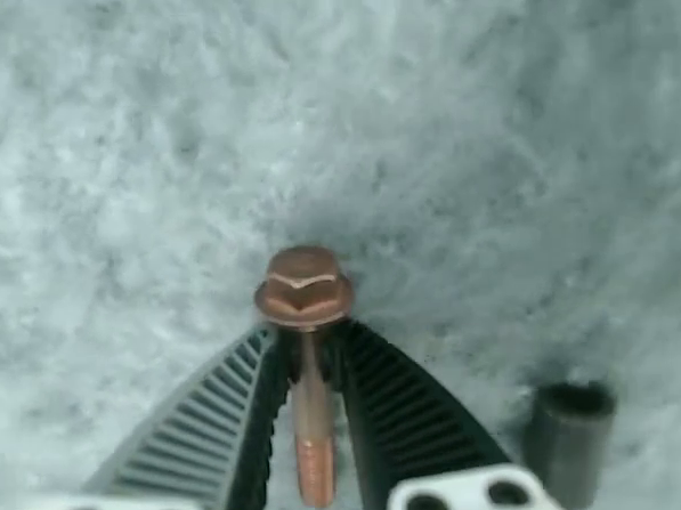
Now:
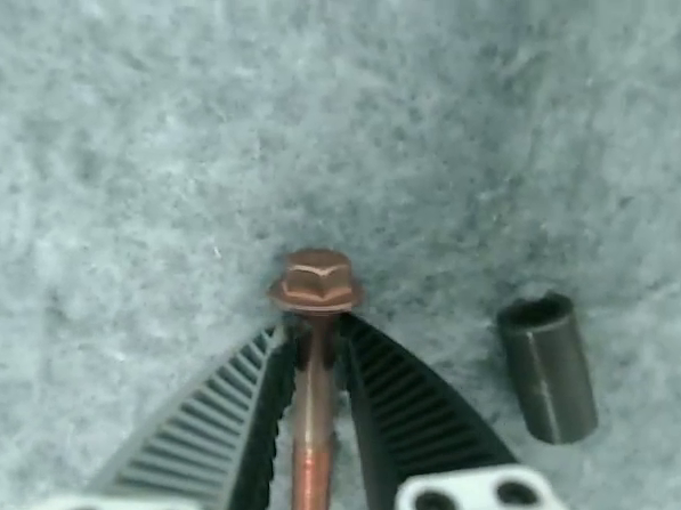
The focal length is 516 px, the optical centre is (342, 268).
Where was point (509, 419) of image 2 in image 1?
hidden
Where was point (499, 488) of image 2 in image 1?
on the gripper
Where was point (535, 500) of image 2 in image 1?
on the gripper
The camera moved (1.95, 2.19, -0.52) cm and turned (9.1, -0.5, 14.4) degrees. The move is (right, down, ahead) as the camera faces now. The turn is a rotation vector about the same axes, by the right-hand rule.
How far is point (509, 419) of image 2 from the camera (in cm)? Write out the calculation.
Match in image 1: hidden, so can't triangulate
Depth by eye ≈ 14.1 cm
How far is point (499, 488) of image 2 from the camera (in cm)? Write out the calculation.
Match in image 1: it moves with the camera, so can't triangulate
Depth by eye ≈ 7.4 cm
